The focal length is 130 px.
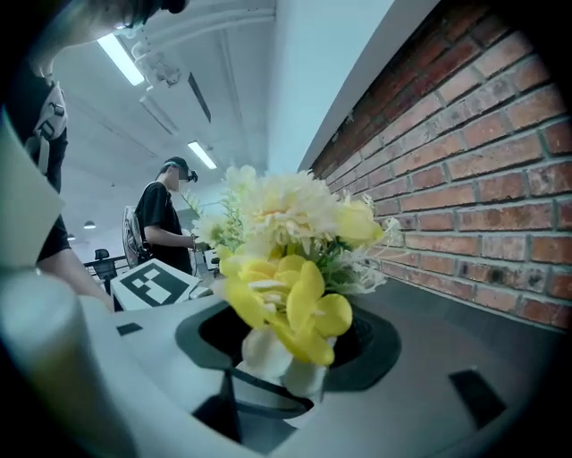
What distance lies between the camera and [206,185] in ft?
12.366

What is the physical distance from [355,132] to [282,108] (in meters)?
0.895

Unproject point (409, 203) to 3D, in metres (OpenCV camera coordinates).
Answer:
(0.386, -0.069, 0.331)

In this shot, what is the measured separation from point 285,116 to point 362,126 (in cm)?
82.5

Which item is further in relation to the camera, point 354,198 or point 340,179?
point 340,179

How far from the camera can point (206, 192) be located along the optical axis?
3760mm

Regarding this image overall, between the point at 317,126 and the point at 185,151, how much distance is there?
385.8 centimetres

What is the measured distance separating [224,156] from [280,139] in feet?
8.475

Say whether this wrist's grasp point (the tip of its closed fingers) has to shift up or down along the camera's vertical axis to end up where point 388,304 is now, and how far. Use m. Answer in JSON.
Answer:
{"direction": "down", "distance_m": 0.180}

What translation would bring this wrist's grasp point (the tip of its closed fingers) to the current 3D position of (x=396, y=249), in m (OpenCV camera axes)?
(0.411, 0.033, 0.303)

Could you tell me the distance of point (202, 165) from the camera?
3613mm

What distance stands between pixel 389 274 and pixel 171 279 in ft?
2.153

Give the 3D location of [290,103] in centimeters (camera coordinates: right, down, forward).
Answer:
(3.0, -90.5, 79.7)

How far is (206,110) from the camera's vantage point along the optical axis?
4.786 ft

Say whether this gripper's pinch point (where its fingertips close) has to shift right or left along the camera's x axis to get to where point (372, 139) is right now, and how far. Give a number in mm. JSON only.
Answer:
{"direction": "right", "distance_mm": 336}

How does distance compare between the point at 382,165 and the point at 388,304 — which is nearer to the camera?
the point at 388,304

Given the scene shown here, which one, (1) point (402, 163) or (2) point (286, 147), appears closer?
(1) point (402, 163)

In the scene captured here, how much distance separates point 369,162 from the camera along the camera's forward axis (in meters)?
0.462

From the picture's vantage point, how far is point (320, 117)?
1.587 ft

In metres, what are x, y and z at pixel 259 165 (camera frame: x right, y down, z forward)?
(-0.848, -1.953, 4.093)

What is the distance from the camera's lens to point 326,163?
0.805 metres

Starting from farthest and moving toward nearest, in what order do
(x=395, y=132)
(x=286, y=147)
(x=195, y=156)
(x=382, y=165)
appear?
(x=195, y=156) > (x=286, y=147) > (x=382, y=165) > (x=395, y=132)

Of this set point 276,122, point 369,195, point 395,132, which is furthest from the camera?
point 276,122

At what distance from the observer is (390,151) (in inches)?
13.94

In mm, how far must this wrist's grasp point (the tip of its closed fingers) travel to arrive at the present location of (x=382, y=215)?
529

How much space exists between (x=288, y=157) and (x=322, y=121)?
75.2cm

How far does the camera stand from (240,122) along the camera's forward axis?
2226 mm
